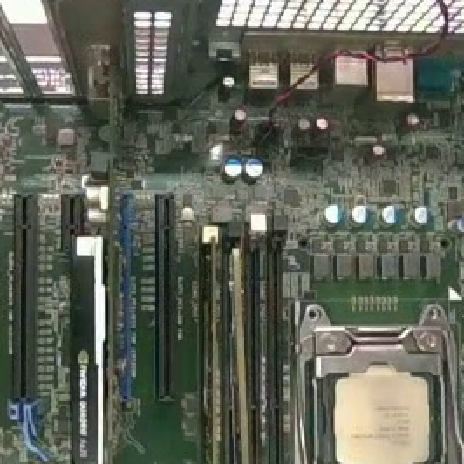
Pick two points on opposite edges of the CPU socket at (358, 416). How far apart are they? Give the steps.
Real size ≈ 7.5 cm
Edge pixels: (293, 419), (457, 412)
Size in the image = √((457 − 293)² + (419 − 412)²) = 164 px
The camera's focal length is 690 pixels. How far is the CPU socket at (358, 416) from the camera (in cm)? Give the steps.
Depth = focal length × real size ÷ size in the image = 690 × 7.5 ÷ 164 = 31.6 cm
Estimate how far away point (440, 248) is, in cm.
32.1
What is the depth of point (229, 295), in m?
0.307
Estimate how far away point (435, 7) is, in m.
0.261
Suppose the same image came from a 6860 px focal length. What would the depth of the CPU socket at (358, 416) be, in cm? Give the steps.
Depth = focal length × real size ÷ size in the image = 6860 × 7.5 ÷ 164 = 313.7 cm
